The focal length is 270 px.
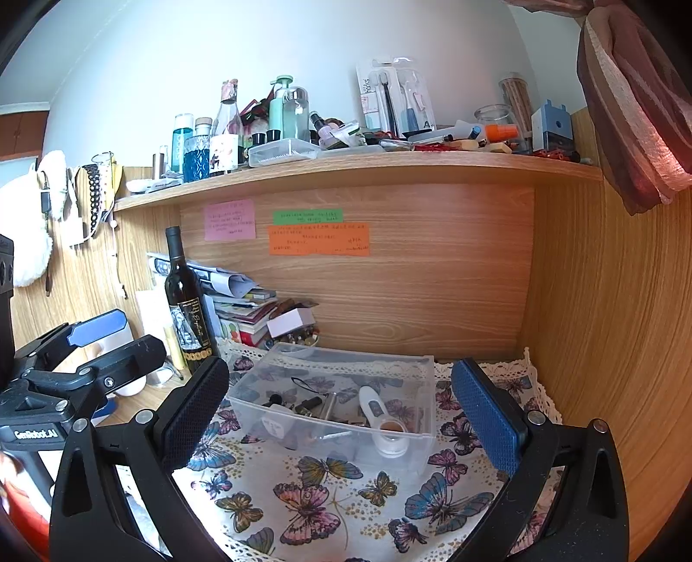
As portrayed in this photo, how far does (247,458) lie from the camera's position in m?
0.272

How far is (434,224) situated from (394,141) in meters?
0.229

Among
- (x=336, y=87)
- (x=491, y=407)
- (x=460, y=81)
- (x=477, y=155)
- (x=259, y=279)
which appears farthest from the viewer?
(x=259, y=279)

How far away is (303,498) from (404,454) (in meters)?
0.123

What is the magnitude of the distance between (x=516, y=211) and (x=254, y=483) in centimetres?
57.2

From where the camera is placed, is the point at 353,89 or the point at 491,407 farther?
the point at 353,89

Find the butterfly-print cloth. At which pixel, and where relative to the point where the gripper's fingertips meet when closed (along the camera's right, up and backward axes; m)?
(328,493), offset (-0.014, -0.193, -0.100)

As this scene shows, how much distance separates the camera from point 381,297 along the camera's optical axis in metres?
0.504

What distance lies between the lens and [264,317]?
495mm

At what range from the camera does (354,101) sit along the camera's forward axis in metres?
0.422

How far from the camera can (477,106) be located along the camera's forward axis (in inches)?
14.28

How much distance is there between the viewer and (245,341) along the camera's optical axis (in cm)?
47.9

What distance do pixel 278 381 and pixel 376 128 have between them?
1.525ft

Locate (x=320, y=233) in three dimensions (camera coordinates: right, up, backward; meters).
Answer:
(-0.037, 0.100, -0.498)

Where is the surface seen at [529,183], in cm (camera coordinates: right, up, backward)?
(29.9, 16.2, -31.9)

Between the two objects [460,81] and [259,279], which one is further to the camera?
[259,279]

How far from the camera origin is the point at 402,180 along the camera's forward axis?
377mm

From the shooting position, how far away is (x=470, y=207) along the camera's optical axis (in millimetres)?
412
